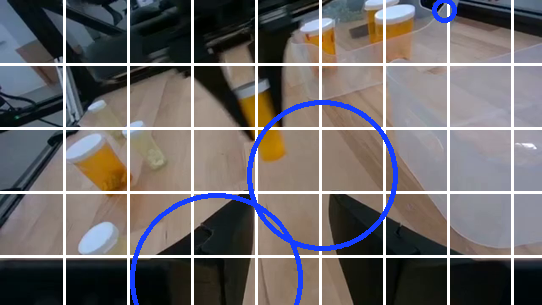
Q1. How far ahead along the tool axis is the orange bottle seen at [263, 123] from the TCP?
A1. Estimated 0.111 m.

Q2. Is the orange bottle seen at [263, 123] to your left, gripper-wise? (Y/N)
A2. Y

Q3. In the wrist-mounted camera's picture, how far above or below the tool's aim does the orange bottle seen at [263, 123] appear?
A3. Target offset 0.004 m up.

